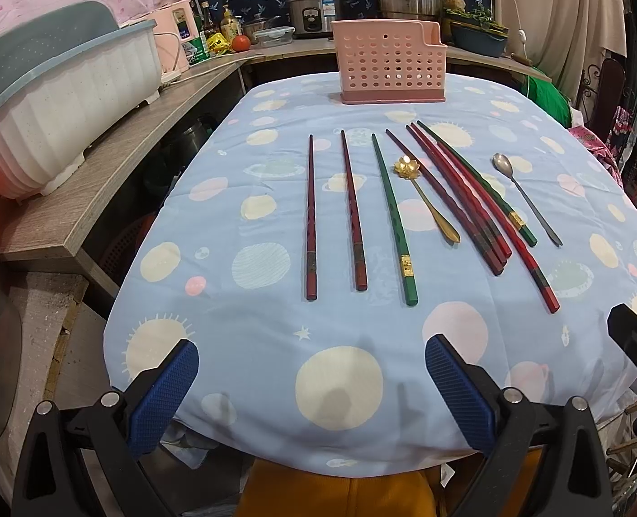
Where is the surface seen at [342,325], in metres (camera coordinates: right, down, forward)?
(0.016, 0.044, 0.180)

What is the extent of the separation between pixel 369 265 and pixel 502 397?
0.489 feet

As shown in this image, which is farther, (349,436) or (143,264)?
(143,264)

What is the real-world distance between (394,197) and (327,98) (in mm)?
302

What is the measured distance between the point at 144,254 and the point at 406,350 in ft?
0.834

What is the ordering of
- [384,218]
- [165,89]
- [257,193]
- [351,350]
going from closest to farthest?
[351,350]
[384,218]
[257,193]
[165,89]

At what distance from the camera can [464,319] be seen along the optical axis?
0.168 m

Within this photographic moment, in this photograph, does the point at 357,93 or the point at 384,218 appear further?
the point at 357,93

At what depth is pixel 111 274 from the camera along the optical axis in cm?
52.6

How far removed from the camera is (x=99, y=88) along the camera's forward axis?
0.267m

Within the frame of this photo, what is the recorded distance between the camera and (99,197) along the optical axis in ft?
0.708

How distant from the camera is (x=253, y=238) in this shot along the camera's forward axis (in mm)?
238

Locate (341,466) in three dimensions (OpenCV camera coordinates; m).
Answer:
(0.015, 0.127, 0.135)

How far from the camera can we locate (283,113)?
411 mm

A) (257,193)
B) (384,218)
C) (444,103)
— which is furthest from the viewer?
(444,103)

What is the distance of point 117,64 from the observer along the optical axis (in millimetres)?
283

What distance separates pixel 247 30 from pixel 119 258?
1.098 meters

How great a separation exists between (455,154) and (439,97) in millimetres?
204

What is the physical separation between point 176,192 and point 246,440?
28.8cm

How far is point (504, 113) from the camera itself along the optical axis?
36.5cm

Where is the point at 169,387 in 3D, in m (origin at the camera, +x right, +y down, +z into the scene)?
(-0.052, 0.046, 0.080)

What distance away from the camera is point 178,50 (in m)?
0.567

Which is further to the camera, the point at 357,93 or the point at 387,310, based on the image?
the point at 357,93
